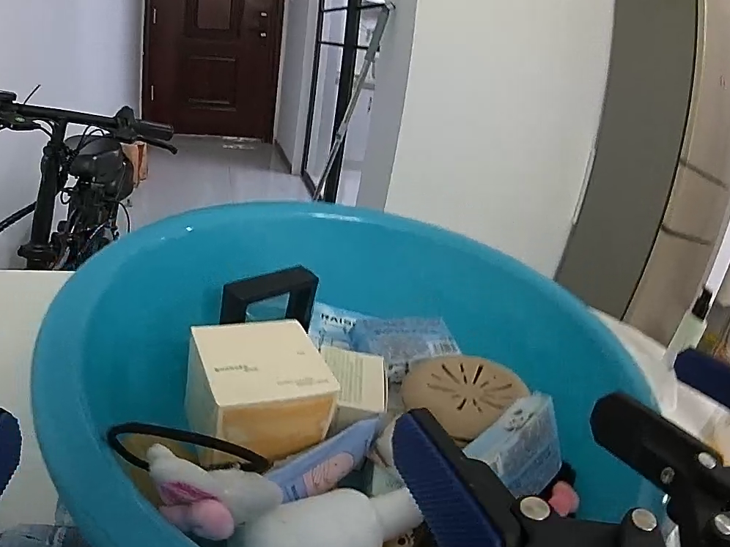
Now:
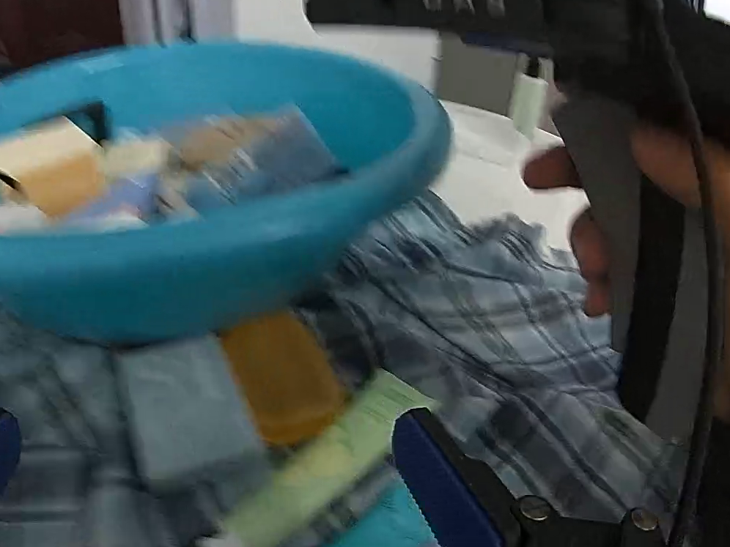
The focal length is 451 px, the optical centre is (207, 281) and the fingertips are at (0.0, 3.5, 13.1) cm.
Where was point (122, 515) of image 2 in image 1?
out of view
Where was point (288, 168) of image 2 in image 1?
[528, 476]
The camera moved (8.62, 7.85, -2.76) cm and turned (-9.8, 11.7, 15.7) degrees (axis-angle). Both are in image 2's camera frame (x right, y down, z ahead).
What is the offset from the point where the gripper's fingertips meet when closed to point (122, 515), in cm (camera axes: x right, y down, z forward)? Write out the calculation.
Same point in image 1: out of view, so can't triangulate
Depth by eye ≈ 15.3 cm
Right of the camera ≈ -3.2 cm
Down from the camera ≈ 8.9 cm
Offset = (right, down, depth) - fingertips = (-3.2, 8.9, 15.3) - (0.0, 3.5, 13.1) = (-3.2, 5.4, 2.2) cm
Would the fingertips close on that exact spot? no
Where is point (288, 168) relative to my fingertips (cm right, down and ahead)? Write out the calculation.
Same point in image 1: (528, 476)
Lens distortion: too large to triangulate
Depth by eye ≈ 22.1 cm
Right of the camera ≈ 4.1 cm
Down from the camera ≈ -5.7 cm
Offset = (right, down, depth) - fingertips = (4.1, -5.7, 22.1) - (0.0, 3.5, 13.1) = (4.1, -9.2, 9.0) cm
Would the fingertips close on that exact spot? no
